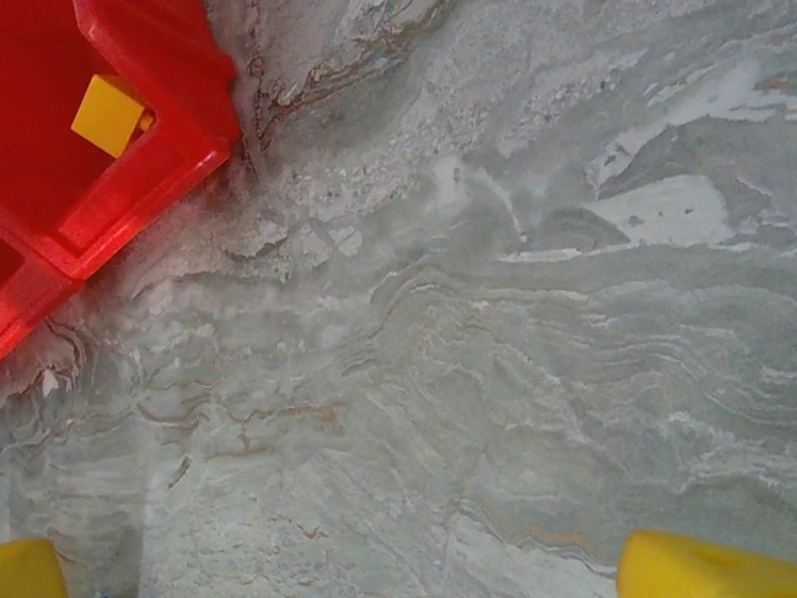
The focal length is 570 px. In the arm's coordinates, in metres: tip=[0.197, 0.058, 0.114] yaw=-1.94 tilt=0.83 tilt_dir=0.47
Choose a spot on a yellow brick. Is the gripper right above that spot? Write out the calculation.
Yellow brick: at (108, 109)
Where the gripper would land: (551, 479)
Gap right in the image ≈ -0.203 m
Gap up in the image ≈ 0.175 m
Image right, in the arm's axes = (cos(yaw), sin(yaw)) = (cos(-1.94), sin(-1.94)) = (-0.361, -0.933)
Image up, in the arm's axes = (-sin(yaw), cos(yaw)) = (0.933, -0.361)
Move = gap right × image right + gap up × image up = -0.203 × (-0.361, -0.933) + 0.175 × (0.933, -0.361) = (0.237, 0.126) m
Target = tip + move = (0.197, 0.058) + (0.237, 0.126) = (0.434, 0.184) m
Distance to move = √(0.237² + 0.126²) = 0.268 m
Lined up (within 0.02 m)? 0.268 ≥ 0.02, so no
